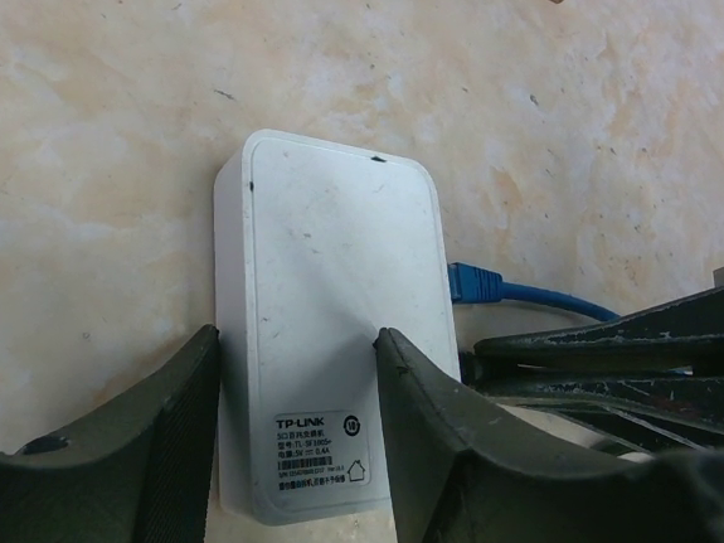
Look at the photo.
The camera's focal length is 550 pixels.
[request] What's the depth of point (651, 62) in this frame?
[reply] 344 mm.
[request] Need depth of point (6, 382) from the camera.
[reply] 122 mm.
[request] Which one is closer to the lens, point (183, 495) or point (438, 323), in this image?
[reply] Point (183, 495).
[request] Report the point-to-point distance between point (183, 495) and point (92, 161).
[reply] 101 mm.
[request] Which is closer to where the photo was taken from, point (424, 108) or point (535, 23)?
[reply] Point (424, 108).
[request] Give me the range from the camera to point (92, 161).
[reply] 146 mm.
